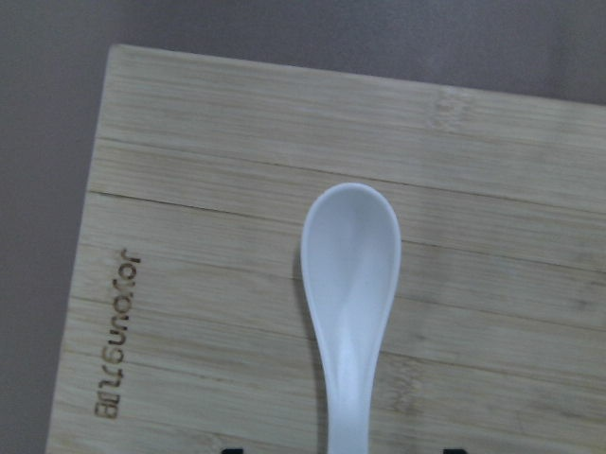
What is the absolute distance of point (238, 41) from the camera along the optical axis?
7.56 inches

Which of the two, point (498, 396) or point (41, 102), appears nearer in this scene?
point (498, 396)

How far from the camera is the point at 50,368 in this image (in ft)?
0.636

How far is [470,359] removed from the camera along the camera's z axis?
172 mm

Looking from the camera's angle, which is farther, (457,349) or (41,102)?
(41,102)

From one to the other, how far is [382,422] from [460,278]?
0.065 meters

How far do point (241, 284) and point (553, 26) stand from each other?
0.554 ft

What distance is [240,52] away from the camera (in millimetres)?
192

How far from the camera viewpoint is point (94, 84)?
0.195 meters

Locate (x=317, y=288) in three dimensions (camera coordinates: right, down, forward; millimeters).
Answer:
(5, 24, 164)

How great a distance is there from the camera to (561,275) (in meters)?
0.170

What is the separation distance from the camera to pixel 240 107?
0.593ft

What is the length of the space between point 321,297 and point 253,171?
5.8 cm

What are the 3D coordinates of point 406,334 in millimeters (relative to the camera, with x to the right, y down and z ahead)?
(41, 43, 174)

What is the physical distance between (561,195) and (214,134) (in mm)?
140

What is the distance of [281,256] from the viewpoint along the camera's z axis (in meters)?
0.178

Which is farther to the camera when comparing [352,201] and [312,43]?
[312,43]

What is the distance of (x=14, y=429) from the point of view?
0.637 ft

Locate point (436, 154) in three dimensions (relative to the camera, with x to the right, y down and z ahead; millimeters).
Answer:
(53, -28, 175)

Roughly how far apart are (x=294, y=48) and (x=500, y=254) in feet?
0.399

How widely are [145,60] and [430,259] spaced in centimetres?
14.4
